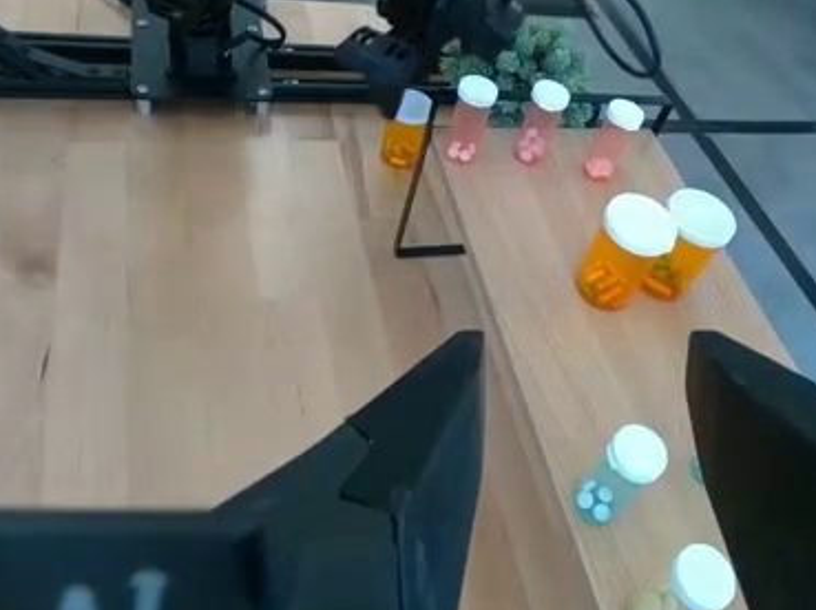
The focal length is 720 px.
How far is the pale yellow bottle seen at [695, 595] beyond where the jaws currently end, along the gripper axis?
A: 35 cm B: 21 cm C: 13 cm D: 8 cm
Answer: C
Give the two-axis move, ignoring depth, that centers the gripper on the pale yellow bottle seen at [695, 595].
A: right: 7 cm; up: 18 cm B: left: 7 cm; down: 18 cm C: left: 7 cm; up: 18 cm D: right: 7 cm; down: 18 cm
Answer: D
